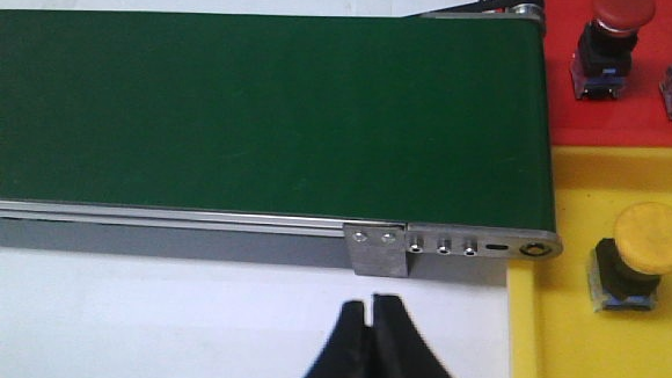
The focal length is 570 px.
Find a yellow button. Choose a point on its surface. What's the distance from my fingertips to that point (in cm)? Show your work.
Where the fingertips would meet: at (381, 343), depth ≈ 11.7 cm
Yellow button: at (655, 235), depth ≈ 27.8 cm
Forward = object depth − fingertip depth = 27.8 − 11.7 = 16.1 cm
Right of the fingertips ≈ 13.6 cm
Down from the fingertips ≈ -0.8 cm
Straight-line distance = √(forward² + right² + down²) = √(16.1² + 13.6² + (-0.8)²) = 21.1 cm
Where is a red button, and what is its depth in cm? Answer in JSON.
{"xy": [623, 6], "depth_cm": 35.6}
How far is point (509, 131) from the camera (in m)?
0.324
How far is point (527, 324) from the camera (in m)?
0.310
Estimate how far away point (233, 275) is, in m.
0.369
